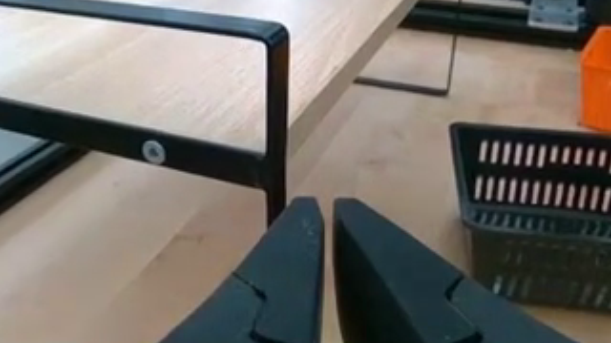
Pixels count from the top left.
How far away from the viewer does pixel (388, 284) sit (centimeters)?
Approximately 7.6 cm
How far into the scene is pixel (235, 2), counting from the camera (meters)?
Approximately 0.286 m
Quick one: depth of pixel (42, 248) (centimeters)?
Approximately 35.3 cm
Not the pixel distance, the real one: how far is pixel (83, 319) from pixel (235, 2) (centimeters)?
Approximately 17.3 cm
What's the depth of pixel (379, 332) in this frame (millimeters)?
Approximately 81 mm
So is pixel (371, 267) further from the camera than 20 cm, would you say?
No
